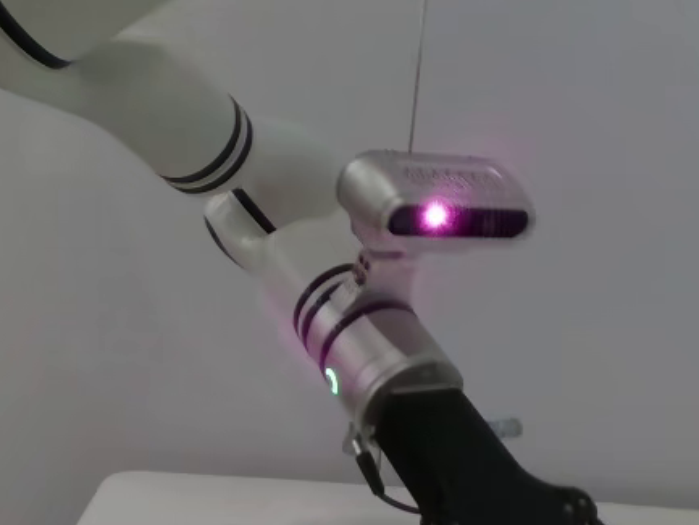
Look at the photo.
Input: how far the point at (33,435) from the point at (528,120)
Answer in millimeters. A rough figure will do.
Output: 493
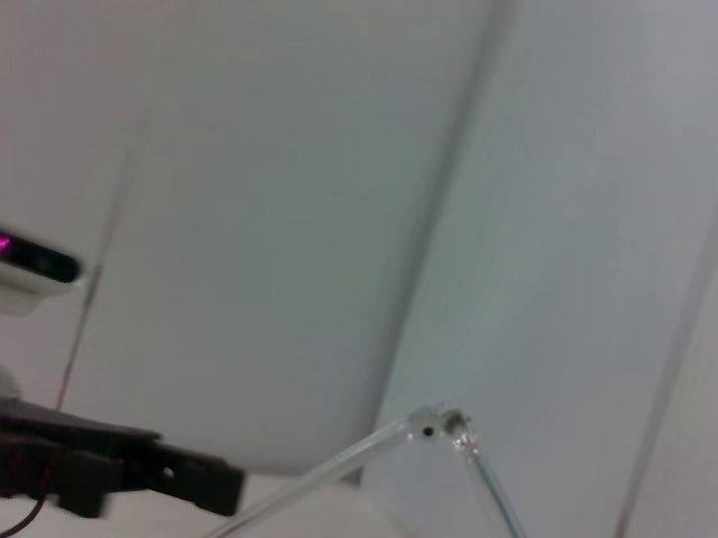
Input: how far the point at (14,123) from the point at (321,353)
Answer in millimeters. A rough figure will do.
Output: 424
